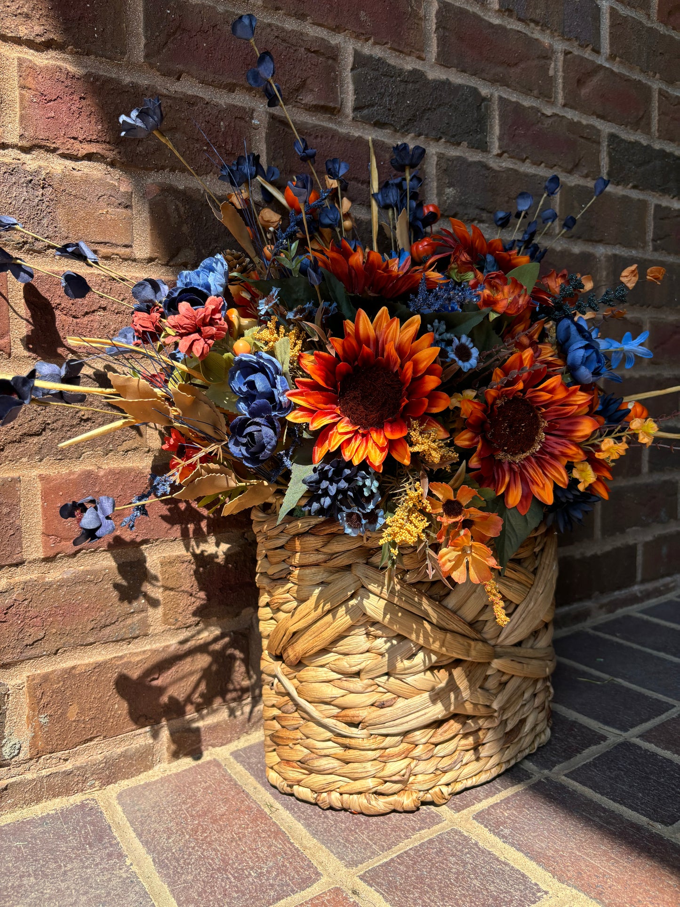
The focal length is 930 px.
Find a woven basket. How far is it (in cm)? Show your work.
Location: (396, 669)
Edges: (263, 638), (548, 704)
Size in pixels = sqrt((548 - 263)**2 + (704 - 638)**2) = 293 px
Actual size ~ 22.6 cm
Distance = focal length * actual size / size in pixels = 930 * 22.6 / 293 = 71.7 cm
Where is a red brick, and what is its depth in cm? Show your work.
Location: (98, 127)
Edges: (20, 101), (247, 140)
Size in pixels = sqrt((247 - 20)**2 + (140 - 101)**2) = 230 px
Actual size ~ 18.7 cm
Distance = focal length * actual size / size in pixels = 930 * 18.7 / 230 = 75.6 cm
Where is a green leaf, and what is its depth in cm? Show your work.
Location: (514, 526)
Edges: (500, 563), (533, 498)
Size in pixels = sqrt((533 - 500)**2 + (563 - 498)**2) = 73 px
Actual size ~ 5.5 cm
Distance = focal length * actual size / size in pixels = 930 * 5.5 / 73 = 70.1 cm
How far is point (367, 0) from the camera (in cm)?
87.5
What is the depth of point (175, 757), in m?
0.817
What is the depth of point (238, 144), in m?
0.820
